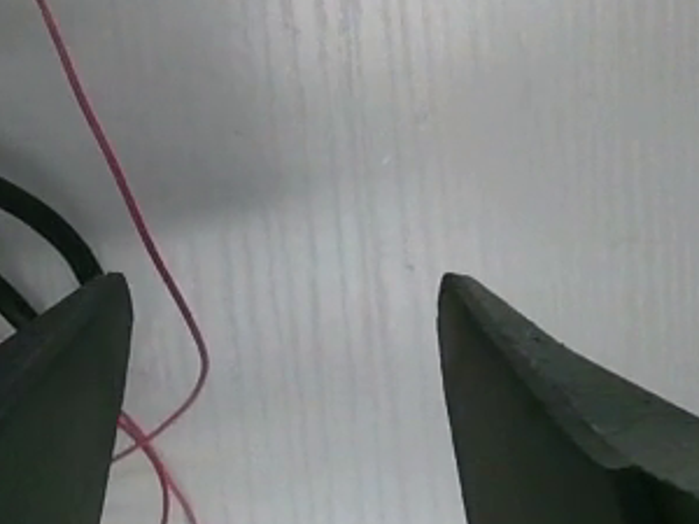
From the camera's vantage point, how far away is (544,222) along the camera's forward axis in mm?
221

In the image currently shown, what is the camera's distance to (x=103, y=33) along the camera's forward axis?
18.0 centimetres

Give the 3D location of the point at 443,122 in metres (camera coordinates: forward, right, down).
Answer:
(0.206, 0.021, -0.032)

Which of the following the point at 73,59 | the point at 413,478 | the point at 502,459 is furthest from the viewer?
the point at 413,478

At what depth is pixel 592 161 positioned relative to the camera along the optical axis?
219 millimetres

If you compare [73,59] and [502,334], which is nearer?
[502,334]

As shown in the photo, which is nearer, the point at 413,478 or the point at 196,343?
the point at 196,343

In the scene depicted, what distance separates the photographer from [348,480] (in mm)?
230

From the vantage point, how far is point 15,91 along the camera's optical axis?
179 mm

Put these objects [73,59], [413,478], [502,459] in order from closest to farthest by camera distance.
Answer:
[502,459] → [73,59] → [413,478]

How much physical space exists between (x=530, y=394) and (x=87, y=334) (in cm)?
5.8

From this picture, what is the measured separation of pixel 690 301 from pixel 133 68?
0.151 metres

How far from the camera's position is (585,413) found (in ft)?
0.300

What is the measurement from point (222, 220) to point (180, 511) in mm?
72

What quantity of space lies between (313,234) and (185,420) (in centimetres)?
5.3

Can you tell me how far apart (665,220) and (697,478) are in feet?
0.548

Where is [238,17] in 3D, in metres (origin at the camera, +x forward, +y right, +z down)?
(0.186, -0.023, -0.051)

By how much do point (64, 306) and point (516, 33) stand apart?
123 millimetres

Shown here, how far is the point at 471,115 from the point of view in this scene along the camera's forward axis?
207 mm

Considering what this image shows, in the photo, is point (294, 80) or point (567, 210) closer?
point (294, 80)

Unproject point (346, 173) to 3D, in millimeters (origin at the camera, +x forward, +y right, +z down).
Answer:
(203, -1, -20)

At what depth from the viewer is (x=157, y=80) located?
0.186 m

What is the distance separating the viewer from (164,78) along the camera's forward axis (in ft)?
0.610
